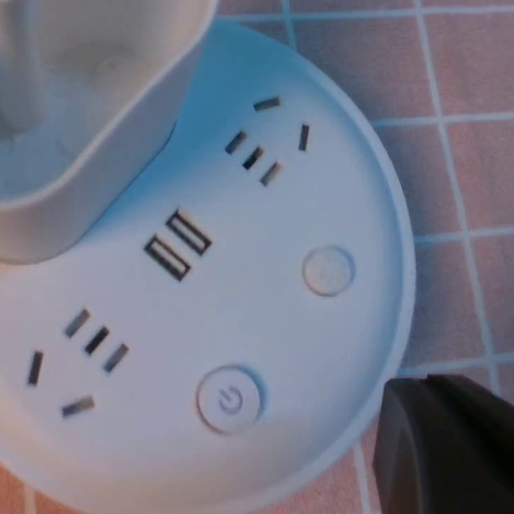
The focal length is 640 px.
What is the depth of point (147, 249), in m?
0.16
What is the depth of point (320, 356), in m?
0.16
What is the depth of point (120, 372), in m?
0.15
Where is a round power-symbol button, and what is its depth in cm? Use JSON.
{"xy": [228, 402], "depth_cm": 15.3}
